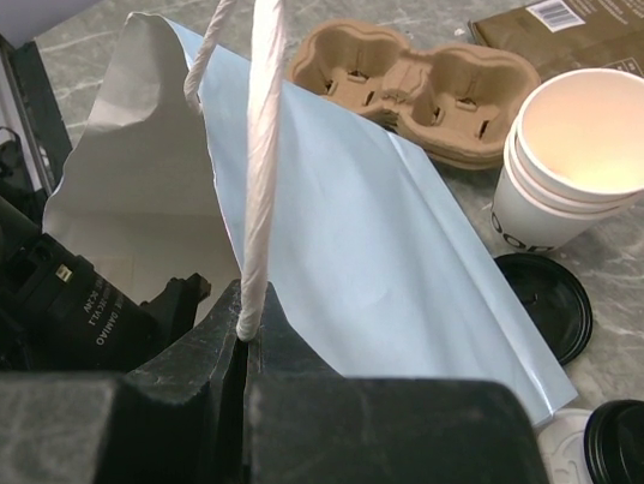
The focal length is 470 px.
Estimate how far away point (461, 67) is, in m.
0.42
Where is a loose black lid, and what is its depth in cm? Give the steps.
Position in the image: (548, 309)
Edges: (526, 254), (584, 346)
Size in the image = √((584 - 526)² + (346 - 254)²) = 109 px
Real size ≈ 7.9 cm
Distance from the camera = focal length · real size / size in the image = 470 · 7.9 / 109 = 34.1 cm
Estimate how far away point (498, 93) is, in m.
0.42
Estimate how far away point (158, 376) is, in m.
0.08
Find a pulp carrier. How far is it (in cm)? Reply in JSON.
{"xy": [416, 73], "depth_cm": 41.4}
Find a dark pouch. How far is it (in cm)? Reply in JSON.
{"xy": [572, 13], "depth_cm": 44.2}
